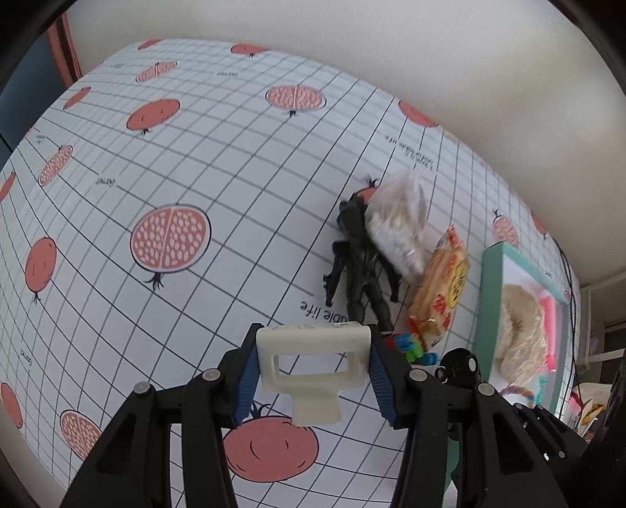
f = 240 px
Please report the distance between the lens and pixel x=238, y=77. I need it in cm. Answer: 24.9 centimetres
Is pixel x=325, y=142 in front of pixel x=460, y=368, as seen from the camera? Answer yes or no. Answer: No
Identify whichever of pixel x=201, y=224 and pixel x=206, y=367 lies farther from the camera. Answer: Pixel x=201, y=224
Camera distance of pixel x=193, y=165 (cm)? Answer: 19.7 centimetres
